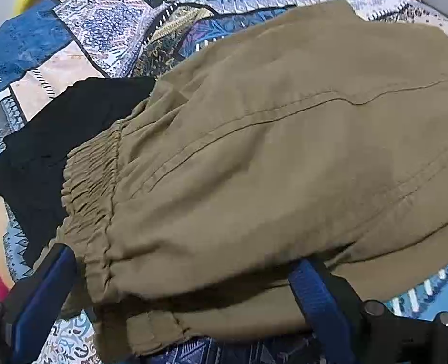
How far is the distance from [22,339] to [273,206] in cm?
9.4

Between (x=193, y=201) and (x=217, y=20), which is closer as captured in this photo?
(x=193, y=201)

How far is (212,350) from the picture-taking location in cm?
12.5

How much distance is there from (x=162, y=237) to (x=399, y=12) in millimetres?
504

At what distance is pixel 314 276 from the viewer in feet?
0.302

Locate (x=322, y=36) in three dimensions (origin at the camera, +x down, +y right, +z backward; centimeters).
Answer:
(-10.4, 7.6, -18.7)

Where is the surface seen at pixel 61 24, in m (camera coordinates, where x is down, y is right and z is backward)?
(-0.333, -0.331, -0.480)

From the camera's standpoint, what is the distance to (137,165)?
147mm

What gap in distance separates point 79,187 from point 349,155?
0.503ft

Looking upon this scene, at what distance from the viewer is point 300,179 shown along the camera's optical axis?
0.113 m

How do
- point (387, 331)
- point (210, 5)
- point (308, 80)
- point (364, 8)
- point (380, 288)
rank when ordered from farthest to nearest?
point (364, 8) → point (210, 5) → point (308, 80) → point (380, 288) → point (387, 331)

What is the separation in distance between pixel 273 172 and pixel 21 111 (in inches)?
19.22

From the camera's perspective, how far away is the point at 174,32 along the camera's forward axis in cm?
32.3

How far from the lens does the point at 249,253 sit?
102 mm

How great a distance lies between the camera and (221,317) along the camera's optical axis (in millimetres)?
115

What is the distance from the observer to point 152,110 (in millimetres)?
196

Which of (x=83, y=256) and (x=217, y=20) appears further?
(x=217, y=20)
